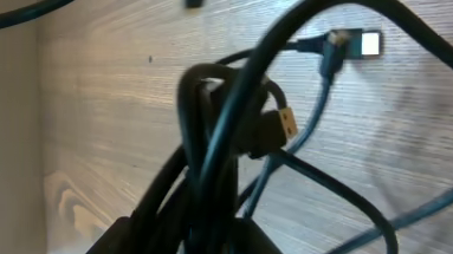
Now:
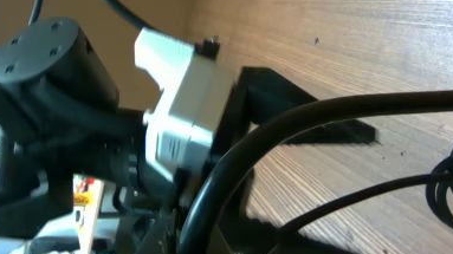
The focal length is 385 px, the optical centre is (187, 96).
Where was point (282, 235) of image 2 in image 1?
moved
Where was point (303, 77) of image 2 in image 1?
[149, 104]
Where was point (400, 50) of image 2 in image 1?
[224, 42]
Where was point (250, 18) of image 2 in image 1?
[88, 57]
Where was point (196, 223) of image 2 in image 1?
on the gripper
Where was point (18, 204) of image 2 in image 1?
moved
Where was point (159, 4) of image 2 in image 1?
out of view
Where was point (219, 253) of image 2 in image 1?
on the gripper
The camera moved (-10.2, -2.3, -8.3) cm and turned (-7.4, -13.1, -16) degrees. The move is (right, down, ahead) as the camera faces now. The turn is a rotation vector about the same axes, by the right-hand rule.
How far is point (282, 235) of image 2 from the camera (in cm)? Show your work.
Match in image 1: it moved, so can't triangulate
Estimated depth: about 19.0 cm
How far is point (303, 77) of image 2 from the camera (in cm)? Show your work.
Match in image 1: (149, 104)
Lens distortion: small
Without the rotation = (149, 104) rotated by (7.4, 13.1, 16) degrees = (243, 56)
Disparity in x = 243 - 303 = -60 px
Pixels from centre = 243 - 187 = 56 px
Depth = (focal length * move right - pixels from centre * move ahead) / disparity = (385 * (-10.2) - 56 * (-8.3)) / (-60) = (-3927 - (-464.8)) / (-60) = -3462.2 / (-60) = 57.7 cm
